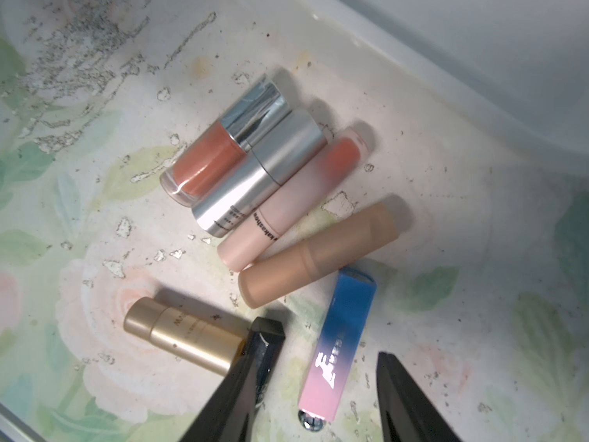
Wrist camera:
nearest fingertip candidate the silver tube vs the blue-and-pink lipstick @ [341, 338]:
blue-and-pink lipstick
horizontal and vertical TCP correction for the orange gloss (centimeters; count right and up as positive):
(-4, 6)
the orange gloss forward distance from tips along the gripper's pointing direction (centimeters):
7
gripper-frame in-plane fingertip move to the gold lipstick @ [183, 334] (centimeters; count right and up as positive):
(-7, -3)
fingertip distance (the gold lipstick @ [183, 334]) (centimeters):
8
